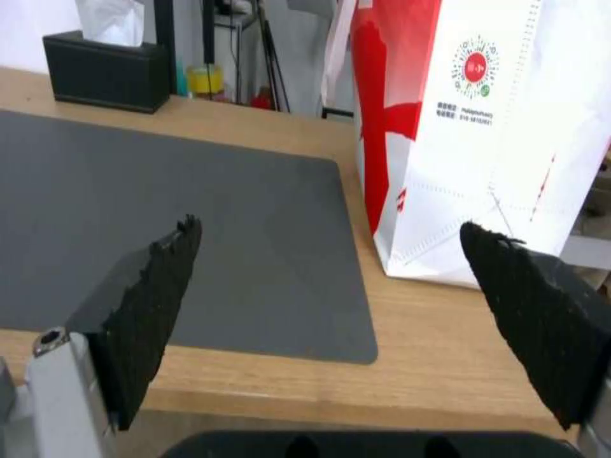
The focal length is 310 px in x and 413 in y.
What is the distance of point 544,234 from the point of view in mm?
361

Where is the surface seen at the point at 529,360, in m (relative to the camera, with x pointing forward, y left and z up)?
(0.094, -0.068, -0.030)

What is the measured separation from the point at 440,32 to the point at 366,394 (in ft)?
0.91

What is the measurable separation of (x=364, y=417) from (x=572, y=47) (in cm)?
33.7

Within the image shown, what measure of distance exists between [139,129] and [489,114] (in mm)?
595

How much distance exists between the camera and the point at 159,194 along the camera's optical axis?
1.505 ft

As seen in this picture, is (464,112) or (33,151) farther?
(33,151)

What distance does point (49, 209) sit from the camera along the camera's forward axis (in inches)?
15.63

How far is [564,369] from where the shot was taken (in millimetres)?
82

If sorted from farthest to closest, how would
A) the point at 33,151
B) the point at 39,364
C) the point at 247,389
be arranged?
the point at 33,151 > the point at 247,389 > the point at 39,364

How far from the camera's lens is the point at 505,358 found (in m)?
0.34

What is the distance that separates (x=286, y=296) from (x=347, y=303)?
72 mm

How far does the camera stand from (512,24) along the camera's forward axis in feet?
0.99

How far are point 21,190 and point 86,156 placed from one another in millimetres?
103

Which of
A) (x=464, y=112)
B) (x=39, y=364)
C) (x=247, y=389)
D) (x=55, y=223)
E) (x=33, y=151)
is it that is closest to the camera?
(x=39, y=364)

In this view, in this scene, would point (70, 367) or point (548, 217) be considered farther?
point (548, 217)

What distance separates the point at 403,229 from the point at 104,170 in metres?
0.45

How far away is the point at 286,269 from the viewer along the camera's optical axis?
1.280ft

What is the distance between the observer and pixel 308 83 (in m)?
2.83

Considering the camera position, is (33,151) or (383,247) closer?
(383,247)

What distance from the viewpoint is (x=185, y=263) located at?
0.364 feet

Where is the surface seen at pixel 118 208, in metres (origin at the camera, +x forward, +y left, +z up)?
(0.420, 0.259, 0.021)

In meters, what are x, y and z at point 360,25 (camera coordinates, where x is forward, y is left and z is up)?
(0.384, -0.065, 0.191)
